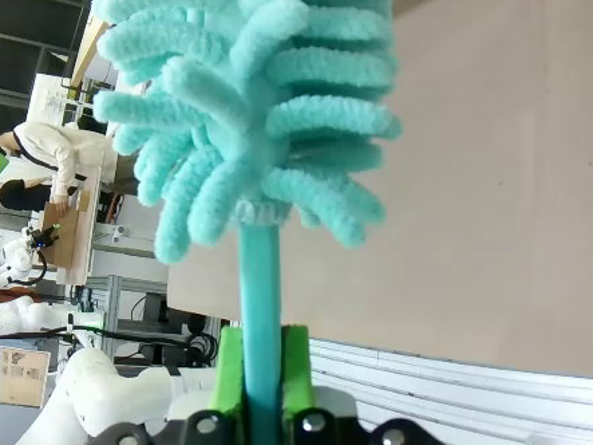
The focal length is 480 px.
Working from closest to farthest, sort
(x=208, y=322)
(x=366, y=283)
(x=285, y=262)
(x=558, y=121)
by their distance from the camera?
(x=558, y=121) → (x=366, y=283) → (x=285, y=262) → (x=208, y=322)

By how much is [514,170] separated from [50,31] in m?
6.852

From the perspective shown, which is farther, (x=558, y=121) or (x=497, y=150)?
(x=497, y=150)

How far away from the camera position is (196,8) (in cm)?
9.0

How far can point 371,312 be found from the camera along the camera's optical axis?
583 millimetres

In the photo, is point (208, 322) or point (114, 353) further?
point (208, 322)

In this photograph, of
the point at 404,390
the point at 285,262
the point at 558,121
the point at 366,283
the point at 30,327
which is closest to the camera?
the point at 558,121

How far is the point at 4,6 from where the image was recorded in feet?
16.930

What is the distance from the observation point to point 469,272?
475mm

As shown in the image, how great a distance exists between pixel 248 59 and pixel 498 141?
43.9 centimetres

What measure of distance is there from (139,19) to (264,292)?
0.221ft

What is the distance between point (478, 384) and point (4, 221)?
636.9 centimetres

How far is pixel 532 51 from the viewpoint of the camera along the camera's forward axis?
43.9 cm

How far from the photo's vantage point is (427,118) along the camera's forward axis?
0.553 m

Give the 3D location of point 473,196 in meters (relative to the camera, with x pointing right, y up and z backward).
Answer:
(0.187, 0.028, -0.486)

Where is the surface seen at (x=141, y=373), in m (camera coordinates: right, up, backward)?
(-0.311, -0.306, -0.908)

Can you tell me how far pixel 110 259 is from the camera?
305.3cm

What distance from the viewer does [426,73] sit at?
0.565m

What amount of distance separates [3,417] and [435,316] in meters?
5.156

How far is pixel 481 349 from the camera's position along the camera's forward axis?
446mm

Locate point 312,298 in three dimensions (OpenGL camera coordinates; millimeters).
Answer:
(24, -108, -684)

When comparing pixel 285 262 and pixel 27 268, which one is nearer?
pixel 285 262

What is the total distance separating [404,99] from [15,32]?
21.732 ft
